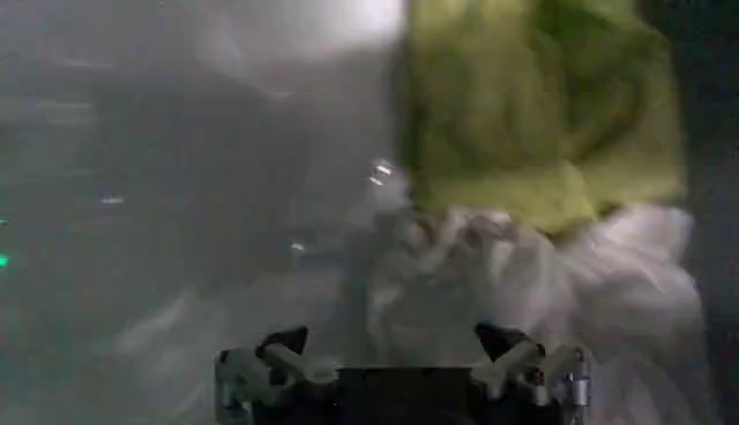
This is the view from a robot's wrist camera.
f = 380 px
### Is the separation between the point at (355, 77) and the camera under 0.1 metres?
no

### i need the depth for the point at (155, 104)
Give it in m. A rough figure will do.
~0.20 metres

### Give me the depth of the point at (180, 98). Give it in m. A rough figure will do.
~0.21 metres

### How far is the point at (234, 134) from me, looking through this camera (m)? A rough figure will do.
~0.21 metres

